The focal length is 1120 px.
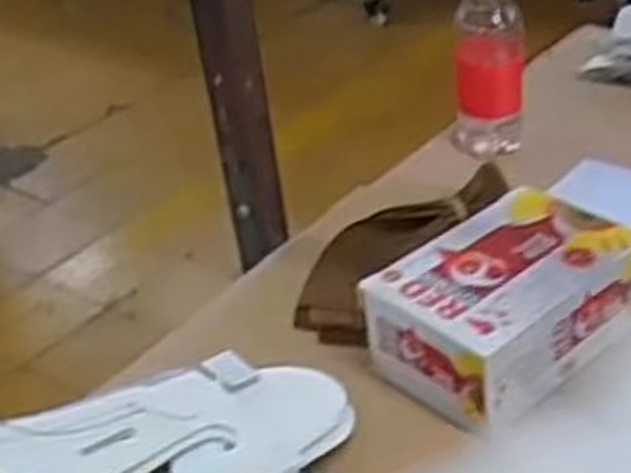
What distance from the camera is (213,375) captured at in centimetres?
73.0

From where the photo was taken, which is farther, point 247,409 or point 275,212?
point 275,212

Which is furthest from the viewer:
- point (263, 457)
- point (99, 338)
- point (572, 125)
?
point (99, 338)

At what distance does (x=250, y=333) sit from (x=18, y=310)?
4.286 feet

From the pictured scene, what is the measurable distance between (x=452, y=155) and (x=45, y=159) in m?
1.66

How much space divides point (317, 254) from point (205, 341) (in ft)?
0.34

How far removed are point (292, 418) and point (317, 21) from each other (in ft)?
7.22

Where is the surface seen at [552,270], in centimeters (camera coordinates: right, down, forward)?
(14.4, 2.0, 67.3)

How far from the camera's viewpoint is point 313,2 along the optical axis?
2.85 meters

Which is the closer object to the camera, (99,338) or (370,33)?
(99,338)

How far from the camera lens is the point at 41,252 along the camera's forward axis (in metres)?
2.35

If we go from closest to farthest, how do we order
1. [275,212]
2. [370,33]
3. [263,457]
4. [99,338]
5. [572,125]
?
[263,457] < [275,212] < [572,125] < [99,338] < [370,33]

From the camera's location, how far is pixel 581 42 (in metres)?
1.06

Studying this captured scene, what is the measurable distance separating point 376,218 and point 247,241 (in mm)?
98

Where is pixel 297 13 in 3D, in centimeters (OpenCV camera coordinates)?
(-3.9, -54.3, 280.4)

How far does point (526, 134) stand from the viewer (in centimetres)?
95.7

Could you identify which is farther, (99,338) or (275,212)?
(99,338)

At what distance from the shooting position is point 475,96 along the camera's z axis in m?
0.92

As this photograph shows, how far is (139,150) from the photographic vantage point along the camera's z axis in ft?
8.04

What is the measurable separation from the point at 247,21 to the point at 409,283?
0.21 meters

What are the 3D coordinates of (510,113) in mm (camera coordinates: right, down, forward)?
(162, -102, 926)

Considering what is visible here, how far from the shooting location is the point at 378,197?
902mm

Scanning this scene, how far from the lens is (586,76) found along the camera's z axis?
100.9 centimetres
